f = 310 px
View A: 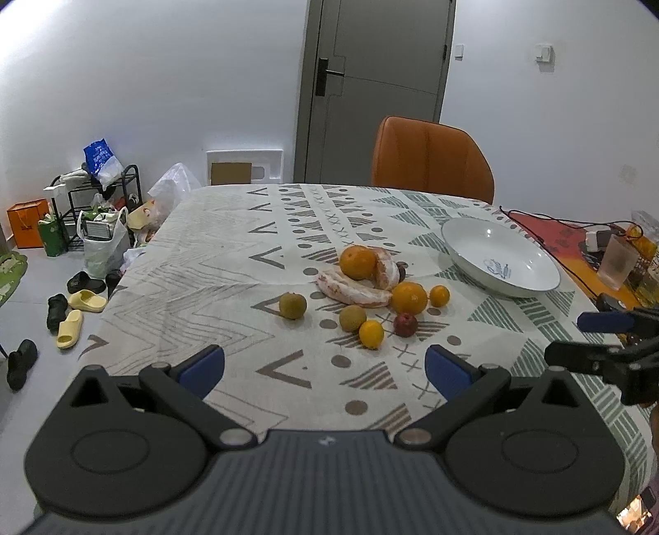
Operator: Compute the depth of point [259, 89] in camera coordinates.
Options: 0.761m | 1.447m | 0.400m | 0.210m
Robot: 1.447m
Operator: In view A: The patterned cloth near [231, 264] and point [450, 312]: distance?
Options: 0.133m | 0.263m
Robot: 0.263m
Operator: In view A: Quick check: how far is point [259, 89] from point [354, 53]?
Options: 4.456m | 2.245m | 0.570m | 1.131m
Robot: 0.570m
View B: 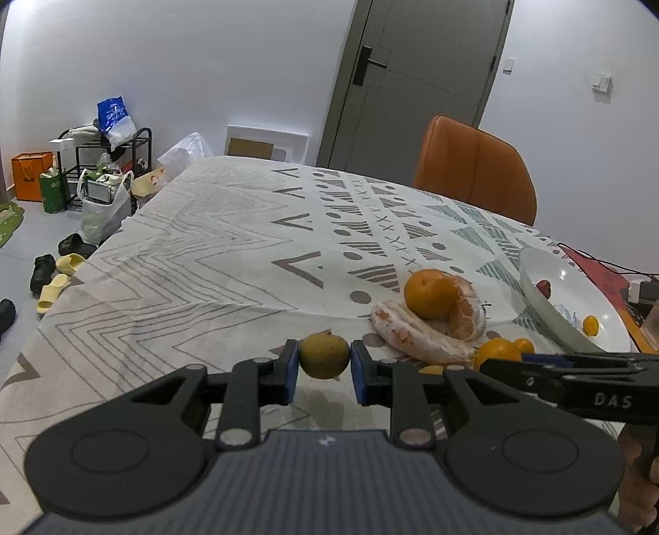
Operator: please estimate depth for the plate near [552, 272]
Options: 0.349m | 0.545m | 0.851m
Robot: 0.349m
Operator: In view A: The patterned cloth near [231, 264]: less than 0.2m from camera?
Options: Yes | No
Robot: No
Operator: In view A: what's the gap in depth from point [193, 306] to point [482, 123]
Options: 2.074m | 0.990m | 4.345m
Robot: 0.990m
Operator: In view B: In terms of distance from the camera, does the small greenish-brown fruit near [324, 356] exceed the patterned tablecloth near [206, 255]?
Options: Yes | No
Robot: No
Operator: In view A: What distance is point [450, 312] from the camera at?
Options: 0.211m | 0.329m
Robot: 0.329m
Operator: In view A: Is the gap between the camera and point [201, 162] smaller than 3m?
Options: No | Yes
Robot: Yes
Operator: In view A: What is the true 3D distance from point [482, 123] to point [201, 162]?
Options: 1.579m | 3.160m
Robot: 1.579m
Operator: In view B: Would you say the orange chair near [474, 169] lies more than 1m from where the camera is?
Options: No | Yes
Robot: No
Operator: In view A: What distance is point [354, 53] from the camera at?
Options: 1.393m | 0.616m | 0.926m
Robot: 1.393m
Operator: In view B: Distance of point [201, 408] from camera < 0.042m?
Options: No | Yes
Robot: No
